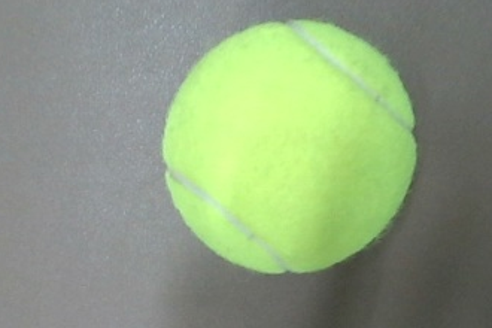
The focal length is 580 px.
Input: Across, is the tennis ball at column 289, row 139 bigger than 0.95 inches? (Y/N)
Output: Y.
